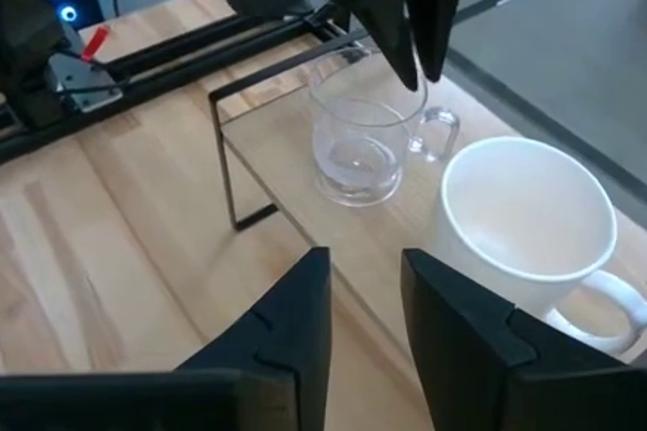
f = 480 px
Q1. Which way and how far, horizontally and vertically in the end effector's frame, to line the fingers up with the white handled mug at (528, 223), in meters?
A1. 0.101 meters right; 0.062 meters down

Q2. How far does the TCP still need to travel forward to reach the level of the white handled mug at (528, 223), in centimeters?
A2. approximately 15.7 centimeters

